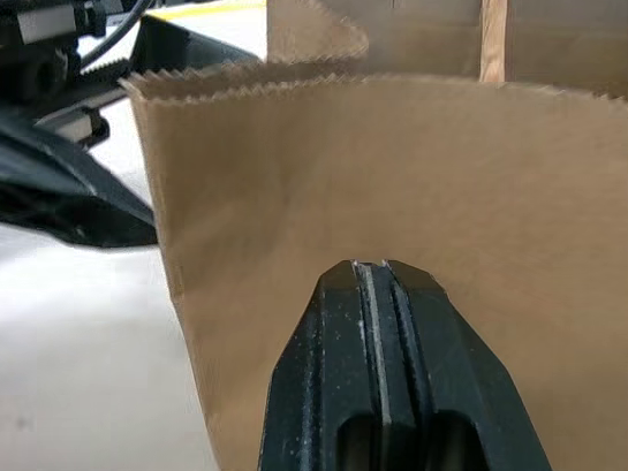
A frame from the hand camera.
pixel (48, 143) camera depth (inches): 4
depth at pixel (330, 230) (inches): 4
farther from viewpoint pixel (229, 104) vs pixel (20, 420): pixel (20, 420)
camera-to-pixel (187, 123) distance (inches): 3
3D dist pixel (20, 420) to pixel (212, 261) (inches): 5
